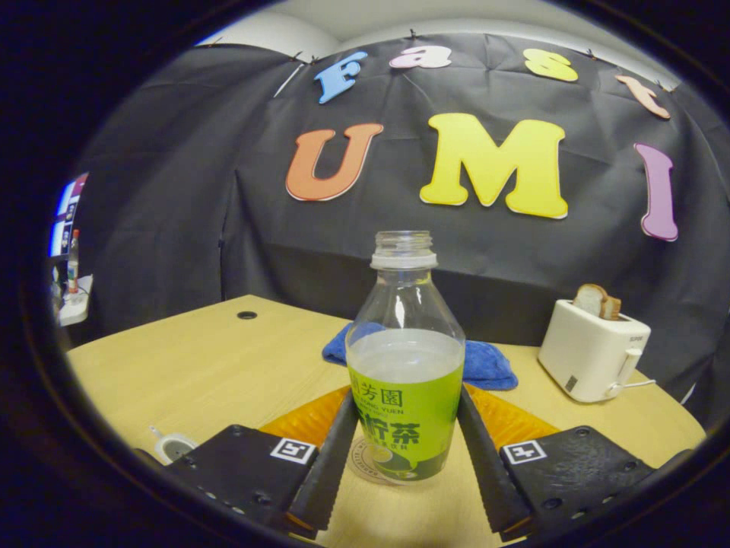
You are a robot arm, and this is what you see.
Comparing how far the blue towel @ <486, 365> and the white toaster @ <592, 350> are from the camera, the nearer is the white toaster.
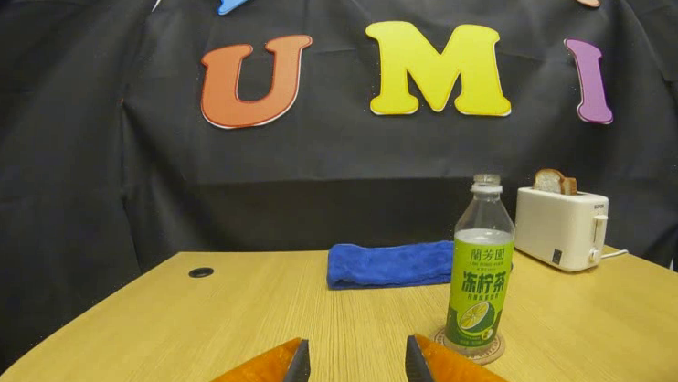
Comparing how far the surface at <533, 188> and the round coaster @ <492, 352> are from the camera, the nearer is the round coaster @ <492, 352>.
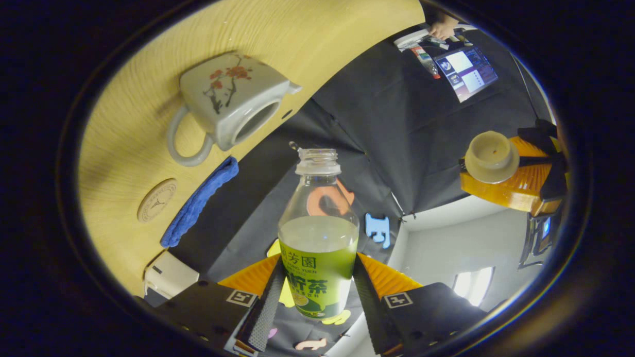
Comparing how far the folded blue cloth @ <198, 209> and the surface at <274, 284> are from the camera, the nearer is the surface at <274, 284>.
